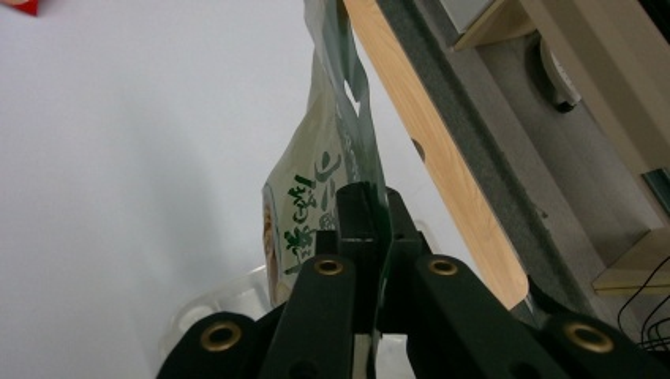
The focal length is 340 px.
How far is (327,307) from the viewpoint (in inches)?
2.38

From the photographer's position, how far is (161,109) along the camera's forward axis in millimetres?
358

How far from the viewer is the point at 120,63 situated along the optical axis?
360 mm

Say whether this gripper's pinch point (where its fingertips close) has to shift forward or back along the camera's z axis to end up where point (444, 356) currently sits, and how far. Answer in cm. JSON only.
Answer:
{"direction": "back", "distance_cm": 5.5}

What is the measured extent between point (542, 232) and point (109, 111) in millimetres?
1473

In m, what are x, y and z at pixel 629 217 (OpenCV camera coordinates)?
(1.360, 0.129, 1.569)

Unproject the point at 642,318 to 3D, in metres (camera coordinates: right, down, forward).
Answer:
(1.166, 0.490, 1.293)

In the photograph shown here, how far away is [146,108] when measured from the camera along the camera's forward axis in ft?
1.157

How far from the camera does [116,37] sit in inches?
14.44

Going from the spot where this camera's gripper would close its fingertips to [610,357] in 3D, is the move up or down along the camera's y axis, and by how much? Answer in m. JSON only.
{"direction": "down", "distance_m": 0.019}

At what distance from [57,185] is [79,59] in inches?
5.39

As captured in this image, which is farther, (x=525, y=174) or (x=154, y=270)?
(x=525, y=174)

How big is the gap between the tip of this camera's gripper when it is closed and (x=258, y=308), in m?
0.252

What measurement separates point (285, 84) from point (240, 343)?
401 mm

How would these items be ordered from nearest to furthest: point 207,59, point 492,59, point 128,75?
1. point 128,75
2. point 207,59
3. point 492,59

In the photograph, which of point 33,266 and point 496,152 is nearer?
point 33,266

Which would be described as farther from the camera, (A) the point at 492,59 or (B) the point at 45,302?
(A) the point at 492,59

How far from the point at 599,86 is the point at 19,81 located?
1.459 m

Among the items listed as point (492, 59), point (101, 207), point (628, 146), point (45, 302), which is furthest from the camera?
point (492, 59)

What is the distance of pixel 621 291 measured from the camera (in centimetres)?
123.6

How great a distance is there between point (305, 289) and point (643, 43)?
140.0 cm

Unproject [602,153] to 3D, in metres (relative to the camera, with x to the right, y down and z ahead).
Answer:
(1.309, -0.171, 1.661)

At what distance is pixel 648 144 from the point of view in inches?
42.42

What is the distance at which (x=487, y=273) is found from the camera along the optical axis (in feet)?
1.505

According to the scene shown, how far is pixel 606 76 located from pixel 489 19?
1.612 feet

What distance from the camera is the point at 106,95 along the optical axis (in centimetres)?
34.3

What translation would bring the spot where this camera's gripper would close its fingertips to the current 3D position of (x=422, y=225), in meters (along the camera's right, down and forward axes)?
(0.100, 0.038, 0.311)
